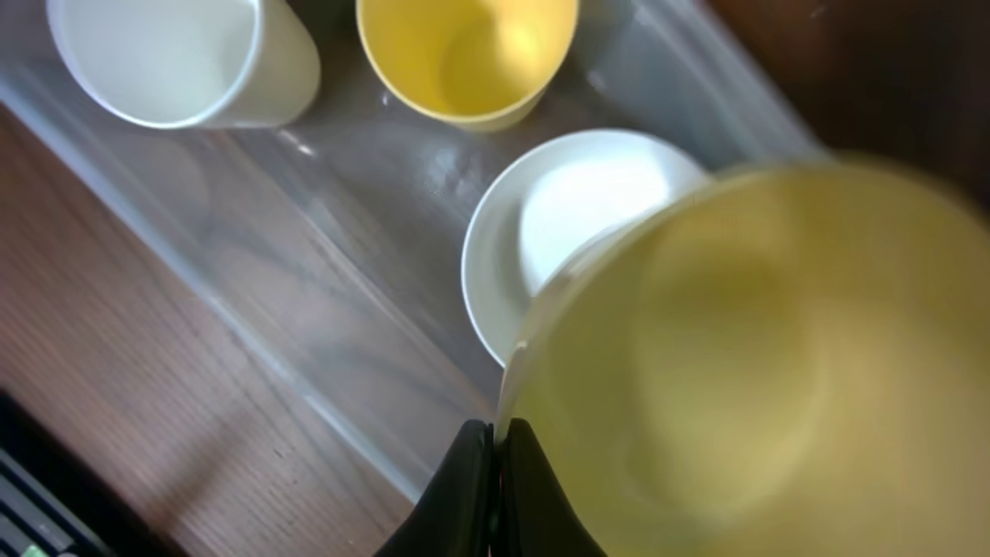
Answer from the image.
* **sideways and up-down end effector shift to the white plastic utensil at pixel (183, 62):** 12.9 centimeters left, 6.6 centimeters up
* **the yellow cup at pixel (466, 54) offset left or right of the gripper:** 1.4 centimeters left
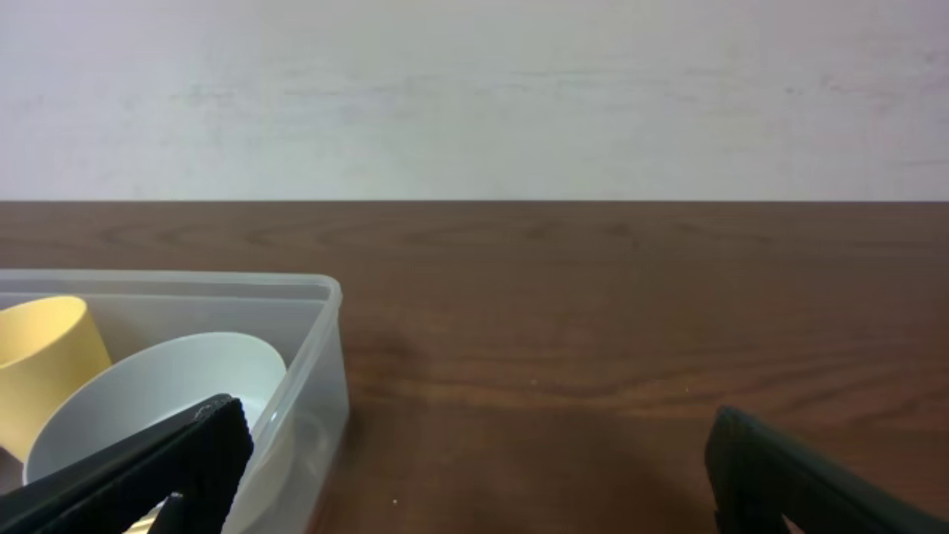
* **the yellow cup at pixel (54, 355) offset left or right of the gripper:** 22.7 centimeters left
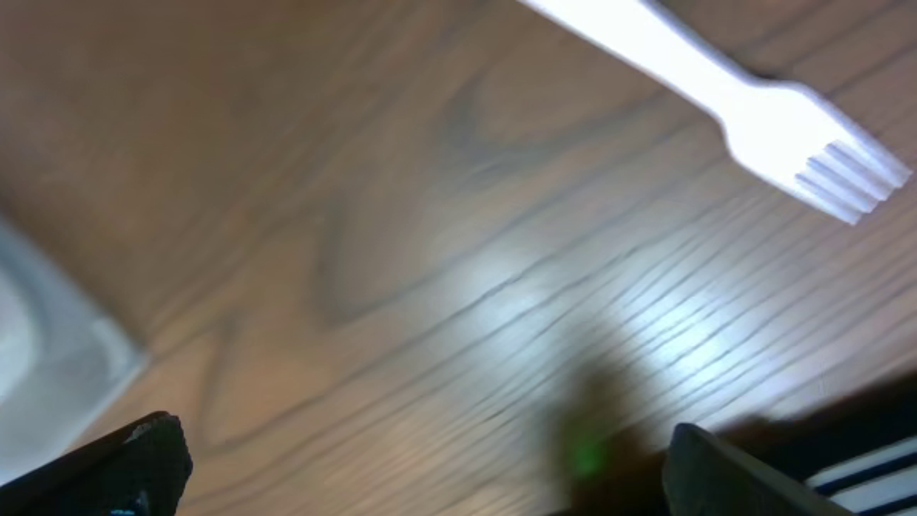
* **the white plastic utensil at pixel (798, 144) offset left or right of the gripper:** 12.7 centimeters right
